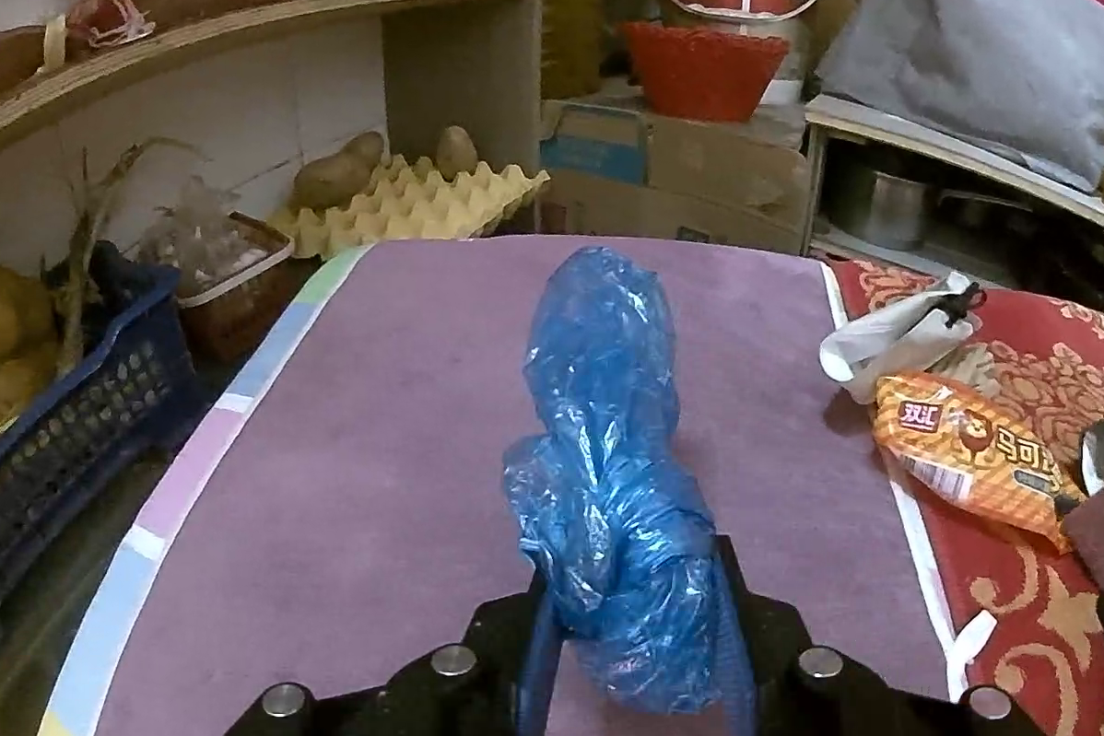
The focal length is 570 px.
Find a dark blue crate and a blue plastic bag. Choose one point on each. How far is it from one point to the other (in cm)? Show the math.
Dark blue crate: at (161, 392), depth ≈ 31.5 cm
Blue plastic bag: at (612, 518), depth ≈ 11.5 cm
Offset in the image plane ≈ 35.0 cm
Depth offset = 31.5 − 11.5 = 20.0 cm
Total distance = √(offset in the image plane² + depth offset²) = √(35.0² + 20.0²) = 40.3 cm
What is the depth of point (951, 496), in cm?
21.7
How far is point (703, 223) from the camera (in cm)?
67.5
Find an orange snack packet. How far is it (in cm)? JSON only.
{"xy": [959, 442], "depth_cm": 22.2}
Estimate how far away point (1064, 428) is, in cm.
28.3
